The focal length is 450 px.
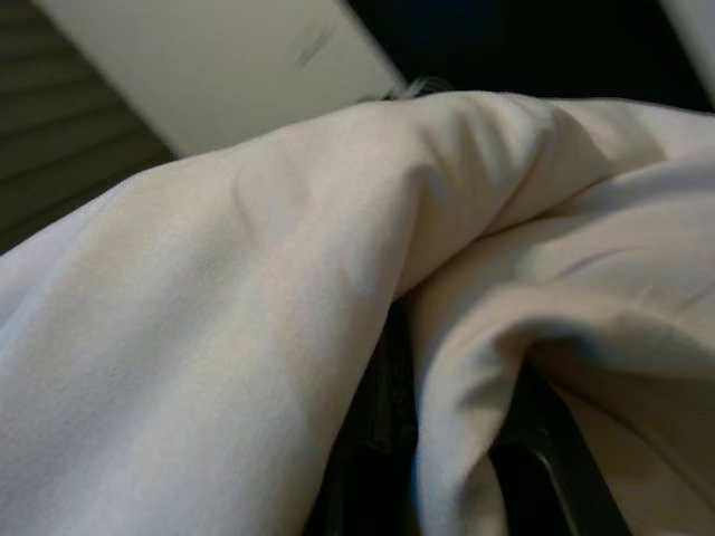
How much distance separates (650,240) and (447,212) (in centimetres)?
4.3

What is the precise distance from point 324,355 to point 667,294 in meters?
0.058

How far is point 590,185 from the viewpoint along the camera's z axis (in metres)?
0.111

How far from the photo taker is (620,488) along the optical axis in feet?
0.252

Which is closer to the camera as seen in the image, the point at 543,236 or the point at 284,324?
the point at 284,324

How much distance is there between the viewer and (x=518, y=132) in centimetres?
10.0

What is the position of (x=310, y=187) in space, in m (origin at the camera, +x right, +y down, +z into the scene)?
(-0.009, -0.014, 0.082)

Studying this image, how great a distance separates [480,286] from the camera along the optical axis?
75 millimetres

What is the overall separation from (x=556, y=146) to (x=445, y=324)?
0.194 feet

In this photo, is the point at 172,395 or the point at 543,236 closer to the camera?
the point at 172,395

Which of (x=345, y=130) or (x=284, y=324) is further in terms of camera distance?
(x=345, y=130)

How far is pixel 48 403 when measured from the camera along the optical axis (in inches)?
2.37

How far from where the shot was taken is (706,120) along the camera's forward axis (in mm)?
128

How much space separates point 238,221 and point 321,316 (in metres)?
0.026

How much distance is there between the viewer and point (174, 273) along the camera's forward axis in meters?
0.069

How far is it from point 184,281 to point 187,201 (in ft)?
0.067

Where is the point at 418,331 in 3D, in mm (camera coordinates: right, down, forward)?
(10, 11, 71)

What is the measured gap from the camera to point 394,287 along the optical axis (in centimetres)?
7.0

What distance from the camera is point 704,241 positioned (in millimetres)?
85

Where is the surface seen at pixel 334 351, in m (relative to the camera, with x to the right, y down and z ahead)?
(-0.003, 0.012, 0.060)

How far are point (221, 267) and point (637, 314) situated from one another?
6.5 cm
